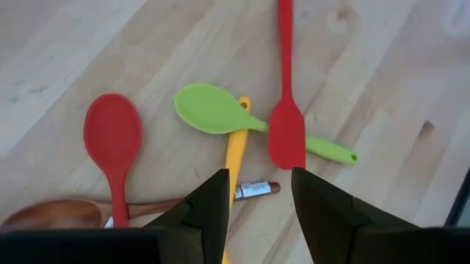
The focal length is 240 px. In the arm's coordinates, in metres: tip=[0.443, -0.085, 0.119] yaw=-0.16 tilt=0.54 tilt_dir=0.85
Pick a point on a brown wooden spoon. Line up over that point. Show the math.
Brown wooden spoon: pixel (51, 215)
Spot straight below the gripper: (210, 167)
Gap right in the picture ≈ -0.121 m
Gap up in the picture ≈ -0.035 m
Picture right, in the arm's axes = (cos(yaw), sin(yaw)) = (cos(-0.16), sin(-0.16)) = (0.987, -0.159)
Picture up, in the arm's axes = (-sin(yaw), cos(yaw)) = (0.159, 0.987)
Move = gap right × picture right + gap up × picture up = -0.121 × (0.987, -0.159) + (-0.035) × (0.159, 0.987) = (-0.125, -0.015) m
Goal = tip + move = (0.443, -0.085) + (-0.125, -0.015) = (0.318, -0.100) m
Distance to move = √((-0.125)² + (-0.015)²) = 0.126 m
Lined up to begin with (within 0.02 m)? 0.126 ≥ 0.02, so no
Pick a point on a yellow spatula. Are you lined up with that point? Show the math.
Yellow spatula: pixel (235, 157)
Spot straight below the gripper: (210, 167)
Gap right in the picture ≈ 0.020 m
Gap up in the picture ≈ 0.009 m
Picture right, in the arm's axes = (cos(yaw), sin(yaw)) = (cos(-0.16), sin(-0.16)) = (0.987, -0.159)
Picture up, in the arm's axes = (-sin(yaw), cos(yaw)) = (0.159, 0.987)
Move = gap right × picture right + gap up × picture up = 0.020 × (0.987, -0.159) + 0.009 × (0.159, 0.987) = (0.021, 0.006) m
Goal = tip + move = (0.443, -0.085) + (0.021, 0.006) = (0.464, -0.079) m
Distance to move = √(0.021² + 0.006²) = 0.022 m
Lined up (within 0.02 m)? 0.022 ≥ 0.02, so no
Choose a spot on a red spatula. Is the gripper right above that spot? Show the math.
Red spatula: pixel (286, 110)
Spot straight below the gripper: (210, 167)
Gap right in the picture ≈ 0.067 m
Gap up in the picture ≈ 0.053 m
Picture right, in the arm's axes = (cos(yaw), sin(yaw)) = (cos(-0.16), sin(-0.16)) = (0.987, -0.159)
Picture up, in the arm's axes = (-sin(yaw), cos(yaw)) = (0.159, 0.987)
Move = gap right × picture right + gap up × picture up = 0.067 × (0.987, -0.159) + 0.053 × (0.159, 0.987) = (0.075, 0.042) m
Goal = tip + move = (0.443, -0.085) + (0.075, 0.042) = (0.518, -0.043) m
Distance to move = √(0.075² + 0.042²) = 0.086 m
Lined up (within 0.02 m)? 0.086 ≥ 0.02, so no
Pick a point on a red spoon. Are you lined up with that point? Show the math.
Red spoon: pixel (112, 143)
Spot straight below the gripper: (210, 167)
Gap right in the picture ≈ -0.081 m
Gap up in the picture ≈ 0.019 m
Picture right, in the arm's axes = (cos(yaw), sin(yaw)) = (cos(-0.16), sin(-0.16)) = (0.987, -0.159)
Picture up, in the arm's axes = (-sin(yaw), cos(yaw)) = (0.159, 0.987)
Move = gap right × picture right + gap up × picture up = -0.081 × (0.987, -0.159) + 0.019 × (0.159, 0.987) = (-0.077, 0.032) m
Goal = tip + move = (0.443, -0.085) + (-0.077, 0.032) = (0.366, -0.053) m
Distance to move = √((-0.077)² + 0.032²) = 0.083 m
Lined up (within 0.02 m)? 0.083 ≥ 0.02, so no
